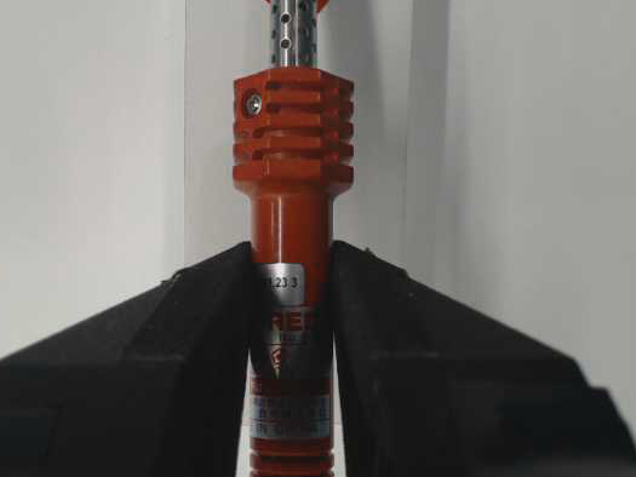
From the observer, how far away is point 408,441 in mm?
72

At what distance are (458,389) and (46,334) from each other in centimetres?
15.6

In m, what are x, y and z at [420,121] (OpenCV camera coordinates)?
(0.028, -0.031, 0.212)

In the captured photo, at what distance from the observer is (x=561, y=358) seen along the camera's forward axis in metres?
0.082

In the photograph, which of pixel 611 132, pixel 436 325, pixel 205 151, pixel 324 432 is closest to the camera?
pixel 436 325

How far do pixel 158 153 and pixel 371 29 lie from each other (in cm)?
6.3

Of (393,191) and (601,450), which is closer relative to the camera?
(601,450)

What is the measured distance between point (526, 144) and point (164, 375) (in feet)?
0.528

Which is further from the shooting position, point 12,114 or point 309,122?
point 12,114

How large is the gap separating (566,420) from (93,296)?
158mm

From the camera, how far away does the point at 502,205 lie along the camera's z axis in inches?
8.57

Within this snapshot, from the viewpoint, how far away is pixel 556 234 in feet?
0.724

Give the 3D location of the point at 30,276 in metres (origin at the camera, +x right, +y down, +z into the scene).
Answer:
(-0.076, 0.010, 0.205)

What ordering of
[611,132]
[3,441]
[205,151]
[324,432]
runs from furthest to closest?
[611,132] → [205,151] → [324,432] → [3,441]

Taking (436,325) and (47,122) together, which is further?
(47,122)

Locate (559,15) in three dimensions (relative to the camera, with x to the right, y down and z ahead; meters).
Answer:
(0.065, -0.060, 0.213)

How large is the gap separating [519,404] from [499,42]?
156 millimetres

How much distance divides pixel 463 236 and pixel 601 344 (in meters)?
0.052

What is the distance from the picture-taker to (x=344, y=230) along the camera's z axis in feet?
0.653

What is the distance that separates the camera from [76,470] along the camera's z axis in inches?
2.61

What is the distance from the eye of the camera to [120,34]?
0.659 feet

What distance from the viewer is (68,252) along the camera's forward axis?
206mm

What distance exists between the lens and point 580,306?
0.735ft
